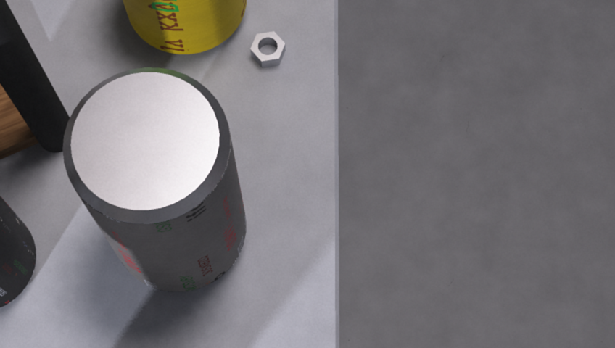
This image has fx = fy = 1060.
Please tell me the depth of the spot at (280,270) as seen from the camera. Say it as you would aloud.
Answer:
Fifty-two centimetres.
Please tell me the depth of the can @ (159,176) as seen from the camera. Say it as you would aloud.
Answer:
Forty-one centimetres.
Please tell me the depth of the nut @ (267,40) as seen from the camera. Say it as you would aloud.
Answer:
Fifty-six centimetres.
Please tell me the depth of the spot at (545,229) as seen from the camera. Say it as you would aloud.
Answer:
One hundred forty-nine centimetres.
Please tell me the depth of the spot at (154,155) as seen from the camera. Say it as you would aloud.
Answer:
Forty-one centimetres.
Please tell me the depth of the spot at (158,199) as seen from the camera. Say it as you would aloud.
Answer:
Forty-one centimetres.
